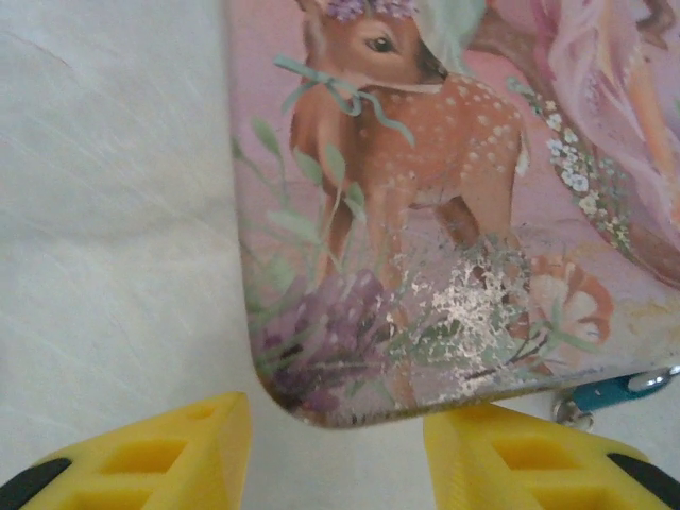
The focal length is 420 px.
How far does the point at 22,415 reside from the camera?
12.6 cm

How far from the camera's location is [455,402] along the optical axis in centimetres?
6.7

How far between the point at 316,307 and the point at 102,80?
140 mm

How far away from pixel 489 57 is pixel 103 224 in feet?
0.423

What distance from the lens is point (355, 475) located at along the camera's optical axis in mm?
144

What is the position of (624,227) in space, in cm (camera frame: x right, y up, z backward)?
(5.8, 0.6, -8.2)

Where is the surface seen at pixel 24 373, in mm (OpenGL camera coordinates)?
(-96, -37, -129)

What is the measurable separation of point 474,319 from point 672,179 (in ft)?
0.194

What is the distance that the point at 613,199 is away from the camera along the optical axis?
0.275 feet

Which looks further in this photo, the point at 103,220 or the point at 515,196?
the point at 103,220

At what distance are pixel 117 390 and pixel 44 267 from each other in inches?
1.86

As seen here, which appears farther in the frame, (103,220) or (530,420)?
(103,220)

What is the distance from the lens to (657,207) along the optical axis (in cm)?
8.5

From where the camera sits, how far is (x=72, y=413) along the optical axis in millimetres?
129

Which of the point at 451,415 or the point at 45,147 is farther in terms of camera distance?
the point at 45,147

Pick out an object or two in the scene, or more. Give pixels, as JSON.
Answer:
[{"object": "padlock", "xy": [615, 392]}]

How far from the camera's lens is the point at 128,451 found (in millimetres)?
68

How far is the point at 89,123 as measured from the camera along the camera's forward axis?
0.149 metres
